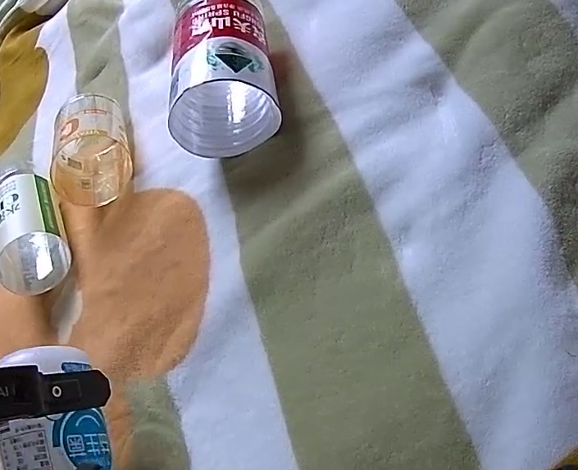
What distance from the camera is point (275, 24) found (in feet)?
1.11

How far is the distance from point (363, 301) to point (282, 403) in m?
0.06

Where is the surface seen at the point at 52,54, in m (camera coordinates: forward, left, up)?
(0.518, 0.276, 0.221)

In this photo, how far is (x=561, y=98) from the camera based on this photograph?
0.703ft

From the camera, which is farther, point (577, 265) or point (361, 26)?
point (361, 26)

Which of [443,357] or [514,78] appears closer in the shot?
[443,357]

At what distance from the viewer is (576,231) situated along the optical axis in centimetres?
19.1

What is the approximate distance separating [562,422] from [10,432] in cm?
24.1

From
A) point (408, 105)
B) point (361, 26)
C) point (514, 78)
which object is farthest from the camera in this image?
point (361, 26)

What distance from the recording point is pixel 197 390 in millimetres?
257

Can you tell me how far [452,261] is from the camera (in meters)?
0.21

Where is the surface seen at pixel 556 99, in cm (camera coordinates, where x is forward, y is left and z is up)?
(21.5, -12.7, 7.1)

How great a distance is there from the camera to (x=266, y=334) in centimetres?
24.7

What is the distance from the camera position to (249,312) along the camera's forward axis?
257mm

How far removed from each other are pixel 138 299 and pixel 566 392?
24.5 centimetres

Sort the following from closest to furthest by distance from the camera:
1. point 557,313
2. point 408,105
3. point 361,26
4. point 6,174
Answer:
point 557,313 < point 408,105 < point 361,26 < point 6,174

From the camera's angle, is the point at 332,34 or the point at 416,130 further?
the point at 332,34

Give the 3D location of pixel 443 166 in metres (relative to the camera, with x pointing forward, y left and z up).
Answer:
(0.232, -0.073, 0.034)

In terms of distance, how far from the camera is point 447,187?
227 millimetres

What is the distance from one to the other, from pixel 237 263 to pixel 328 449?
112 millimetres

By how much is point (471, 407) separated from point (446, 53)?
0.19 metres

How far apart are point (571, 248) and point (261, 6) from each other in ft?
0.84

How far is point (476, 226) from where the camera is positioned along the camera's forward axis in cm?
21.2
